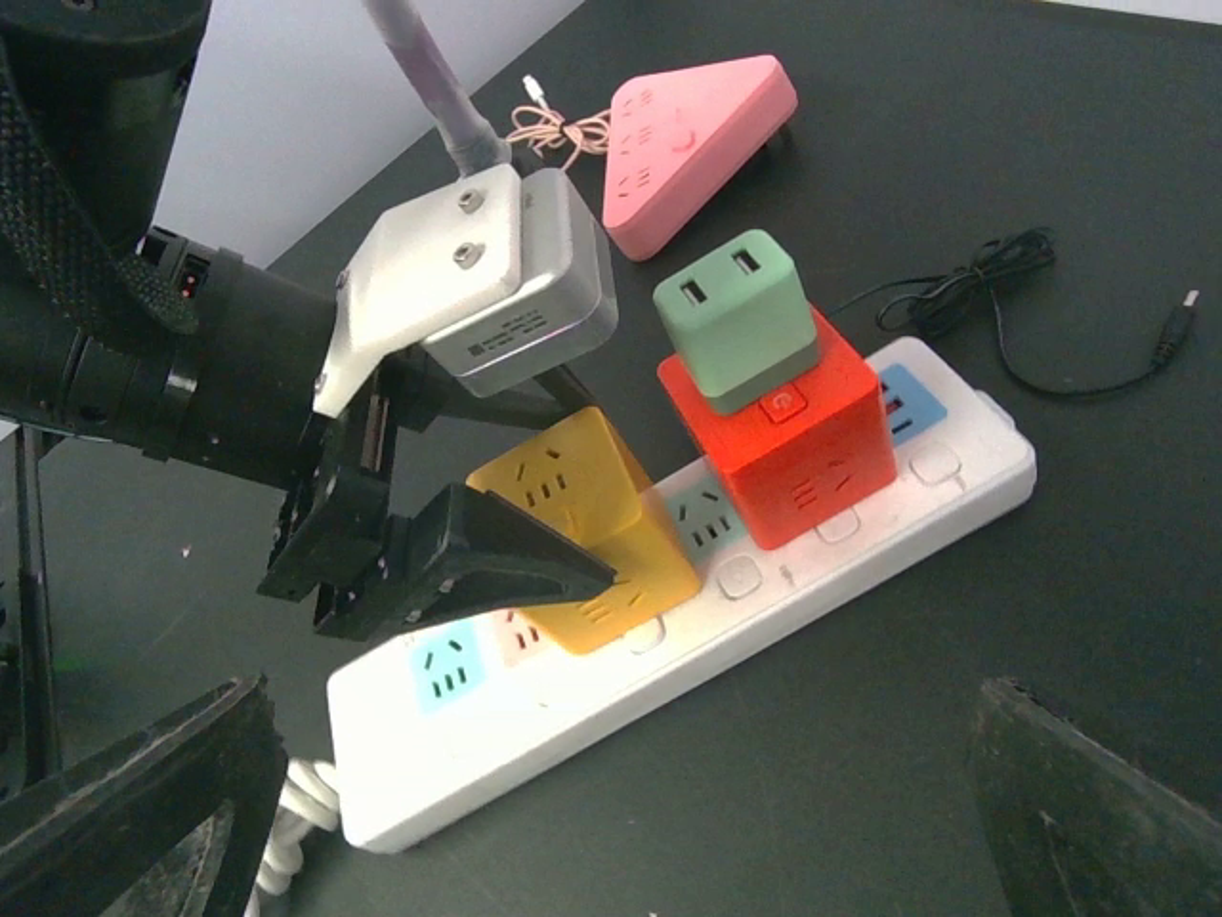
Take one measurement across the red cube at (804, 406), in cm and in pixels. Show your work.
Real size ~ 5.8 cm
Edge pixels: (710, 460), (869, 369)
Size in the image = sqrt((869 - 710)**2 + (460 - 369)**2) = 183 px
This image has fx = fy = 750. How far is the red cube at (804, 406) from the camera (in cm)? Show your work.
Depth = focal length * real size / size in the image = 750 * 5.8 / 183 = 23.8 cm
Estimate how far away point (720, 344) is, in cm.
22.5
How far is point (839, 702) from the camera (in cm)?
27.3
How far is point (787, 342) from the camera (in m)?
0.23
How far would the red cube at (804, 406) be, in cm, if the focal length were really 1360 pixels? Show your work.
Depth = focal length * real size / size in the image = 1360 * 5.8 / 183 = 43.1 cm
